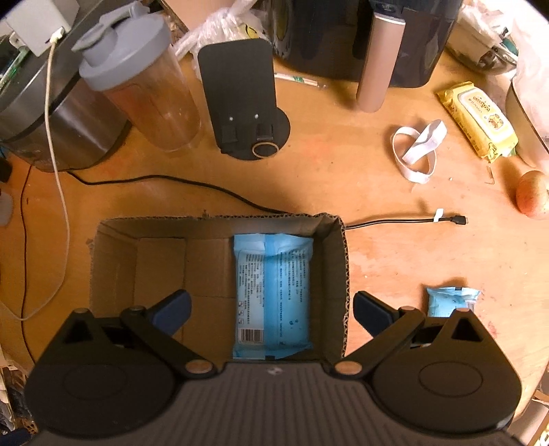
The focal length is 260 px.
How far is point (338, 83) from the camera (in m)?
0.32
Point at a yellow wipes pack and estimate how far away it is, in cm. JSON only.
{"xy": [469, 112], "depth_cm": 26.2}
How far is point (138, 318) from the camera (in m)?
0.08
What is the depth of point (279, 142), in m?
0.30
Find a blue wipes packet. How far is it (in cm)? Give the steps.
Pixel: (271, 262)
Edges: (237, 296), (308, 297)
Span in pixels = sqrt((308 - 237)^2 + (297 - 296)^2) = 71 px
True span: about 6.9 cm
Distance = focal length * true span / span in pixels = 260 * 6.9 / 71 = 25.3 cm
